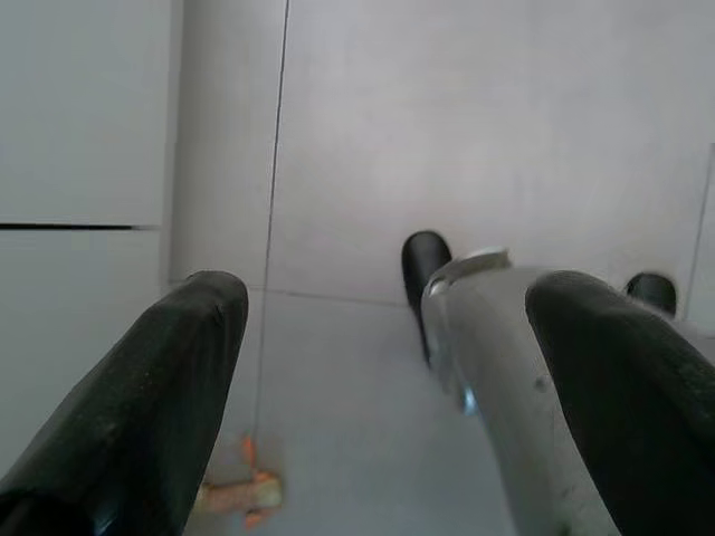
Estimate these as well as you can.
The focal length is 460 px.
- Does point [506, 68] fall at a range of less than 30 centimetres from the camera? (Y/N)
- N
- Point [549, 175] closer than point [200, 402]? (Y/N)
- N
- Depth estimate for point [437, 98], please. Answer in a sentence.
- The camera sees point [437, 98] at a depth of 59.5 centimetres.
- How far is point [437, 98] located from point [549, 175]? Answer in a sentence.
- Between point [437, 98] and point [549, 175], the distance is 18.0 centimetres.
